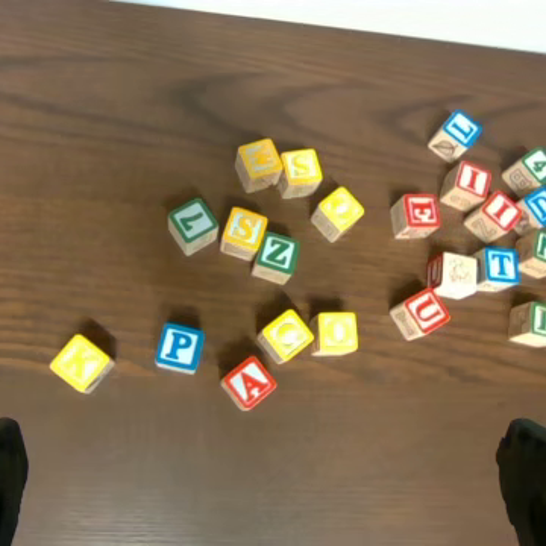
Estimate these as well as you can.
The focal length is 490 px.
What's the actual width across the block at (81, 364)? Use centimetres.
3.5 cm
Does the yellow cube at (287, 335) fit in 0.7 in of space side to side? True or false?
false
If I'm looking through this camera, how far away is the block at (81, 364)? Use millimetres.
344 mm
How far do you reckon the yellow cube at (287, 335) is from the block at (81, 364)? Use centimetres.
14.9 cm
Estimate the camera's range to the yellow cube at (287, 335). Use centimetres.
37.2 cm
